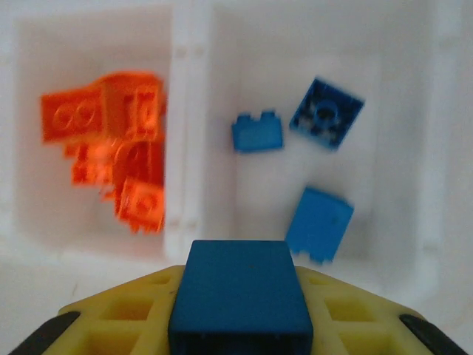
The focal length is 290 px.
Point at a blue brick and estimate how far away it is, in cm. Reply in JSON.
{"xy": [322, 216], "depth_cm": 17.7}
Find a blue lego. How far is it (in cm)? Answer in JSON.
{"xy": [240, 302], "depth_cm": 6.8}
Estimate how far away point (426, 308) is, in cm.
19.7
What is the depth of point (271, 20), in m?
0.157
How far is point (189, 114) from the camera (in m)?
0.145
